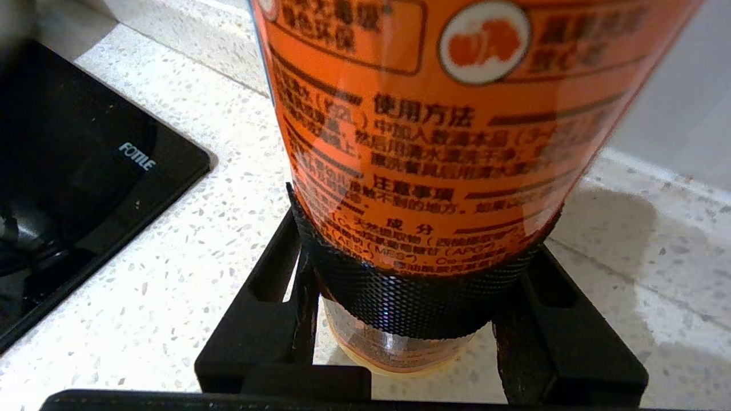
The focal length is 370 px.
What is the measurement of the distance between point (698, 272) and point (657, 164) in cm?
4.6

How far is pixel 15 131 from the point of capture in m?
0.231

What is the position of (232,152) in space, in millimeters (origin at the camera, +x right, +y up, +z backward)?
(-75, 32, -206)

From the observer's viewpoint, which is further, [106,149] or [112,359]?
[106,149]

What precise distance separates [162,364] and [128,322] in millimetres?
27

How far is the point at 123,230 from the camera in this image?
0.594 ft

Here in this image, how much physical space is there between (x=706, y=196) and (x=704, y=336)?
0.050 m

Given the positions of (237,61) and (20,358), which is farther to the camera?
(237,61)

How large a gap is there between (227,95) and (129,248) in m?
0.113

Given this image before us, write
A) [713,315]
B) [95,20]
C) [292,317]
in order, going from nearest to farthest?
[292,317] < [713,315] < [95,20]

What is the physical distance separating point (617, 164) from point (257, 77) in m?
0.198

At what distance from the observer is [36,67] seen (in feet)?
0.880

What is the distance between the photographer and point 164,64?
26.6cm

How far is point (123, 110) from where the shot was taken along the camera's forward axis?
0.770 feet

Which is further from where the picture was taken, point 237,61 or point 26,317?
point 237,61

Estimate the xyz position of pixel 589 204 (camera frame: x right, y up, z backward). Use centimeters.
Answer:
(9.6, 0.3, -15.8)

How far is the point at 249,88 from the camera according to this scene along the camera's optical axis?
238mm

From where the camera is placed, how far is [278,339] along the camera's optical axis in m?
0.077

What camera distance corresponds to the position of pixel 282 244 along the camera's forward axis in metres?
0.103

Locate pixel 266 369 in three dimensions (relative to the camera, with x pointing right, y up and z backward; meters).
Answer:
(-0.018, -0.029, -0.067)

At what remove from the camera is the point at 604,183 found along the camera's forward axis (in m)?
0.151

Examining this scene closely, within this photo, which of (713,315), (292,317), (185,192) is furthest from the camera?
(185,192)

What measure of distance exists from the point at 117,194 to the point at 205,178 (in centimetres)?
4.7
